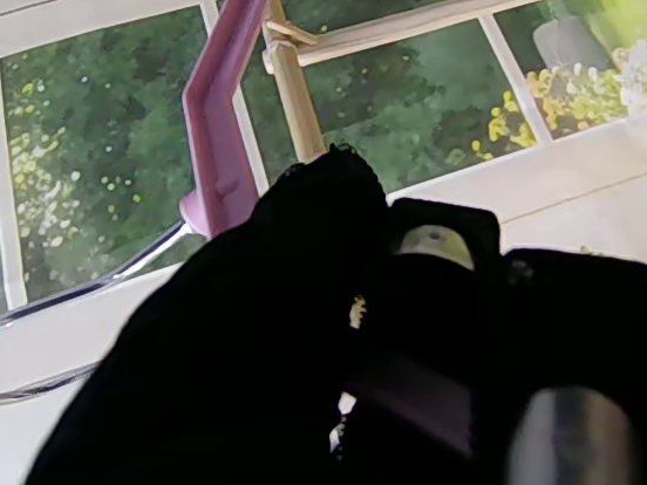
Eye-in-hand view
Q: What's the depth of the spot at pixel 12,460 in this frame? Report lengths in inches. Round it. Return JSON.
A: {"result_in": 17}
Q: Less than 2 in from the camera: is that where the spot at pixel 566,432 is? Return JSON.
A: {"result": false}
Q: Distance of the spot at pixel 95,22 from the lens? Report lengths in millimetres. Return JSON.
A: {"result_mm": 527}
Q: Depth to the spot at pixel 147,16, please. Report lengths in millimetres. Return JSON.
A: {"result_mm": 526}
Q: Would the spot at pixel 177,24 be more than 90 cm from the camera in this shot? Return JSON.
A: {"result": false}
